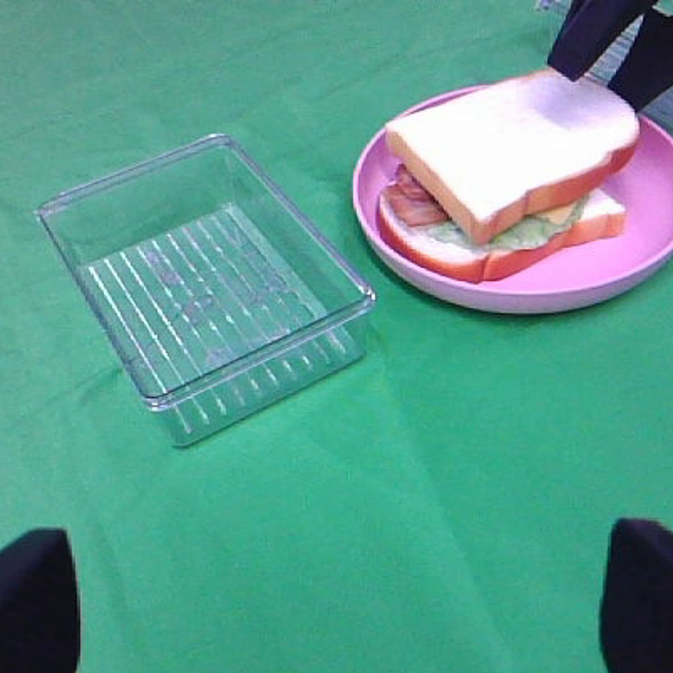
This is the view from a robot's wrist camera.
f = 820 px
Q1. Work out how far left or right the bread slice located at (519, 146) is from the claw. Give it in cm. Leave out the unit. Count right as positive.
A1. 11.5

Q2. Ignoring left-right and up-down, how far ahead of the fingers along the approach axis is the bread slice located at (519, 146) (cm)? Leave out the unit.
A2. 40.5

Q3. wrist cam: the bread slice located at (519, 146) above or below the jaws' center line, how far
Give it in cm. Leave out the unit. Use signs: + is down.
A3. -1.9

